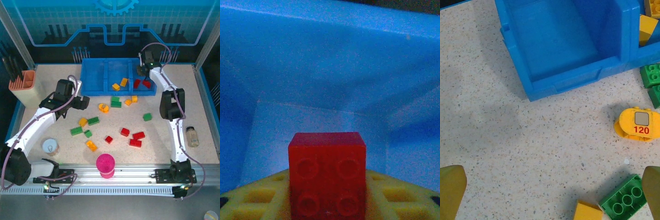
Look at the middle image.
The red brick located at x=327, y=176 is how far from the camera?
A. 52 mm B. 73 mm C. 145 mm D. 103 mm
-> B
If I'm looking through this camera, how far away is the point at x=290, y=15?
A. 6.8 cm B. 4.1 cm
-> A
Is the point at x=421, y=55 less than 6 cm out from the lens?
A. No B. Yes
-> A
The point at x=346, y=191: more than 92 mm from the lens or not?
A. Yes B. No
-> B
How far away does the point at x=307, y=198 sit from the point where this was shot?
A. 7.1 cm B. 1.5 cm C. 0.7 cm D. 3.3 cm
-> A
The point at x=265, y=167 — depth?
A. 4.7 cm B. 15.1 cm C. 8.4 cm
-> B
